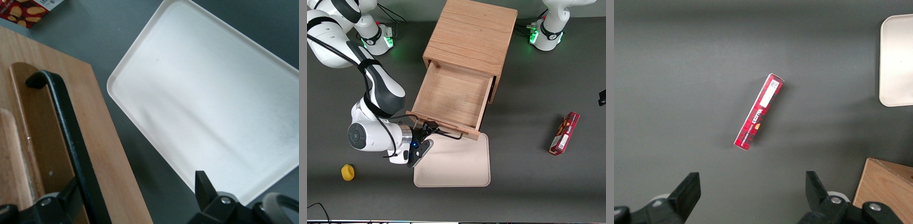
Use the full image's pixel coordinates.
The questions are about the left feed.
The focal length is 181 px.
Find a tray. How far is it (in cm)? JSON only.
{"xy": [210, 102], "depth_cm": 34.2}
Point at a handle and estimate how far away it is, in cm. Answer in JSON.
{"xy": [70, 135], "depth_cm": 12.6}
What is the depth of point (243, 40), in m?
0.32
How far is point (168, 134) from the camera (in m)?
0.38
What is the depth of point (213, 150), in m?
0.34
